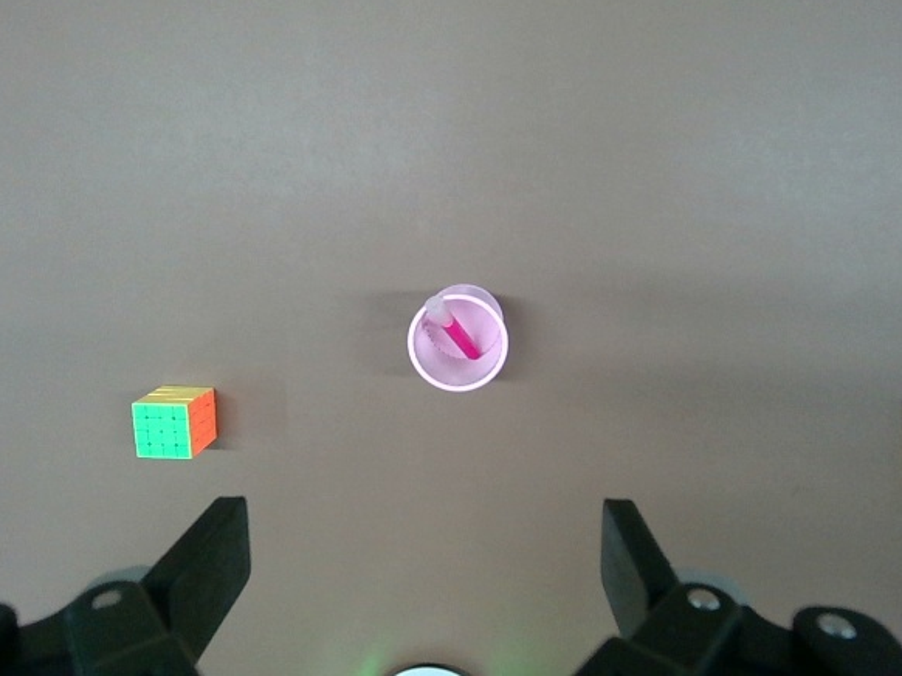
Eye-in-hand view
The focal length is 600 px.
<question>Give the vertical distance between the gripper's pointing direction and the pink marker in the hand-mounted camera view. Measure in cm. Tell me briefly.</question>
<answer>About 2.7 centimeters up.</answer>
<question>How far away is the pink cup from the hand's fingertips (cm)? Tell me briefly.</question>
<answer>Around 43.7 centimeters, I'd say.</answer>
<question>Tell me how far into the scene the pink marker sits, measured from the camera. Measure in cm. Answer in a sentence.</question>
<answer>The depth is 55.9 centimeters.</answer>
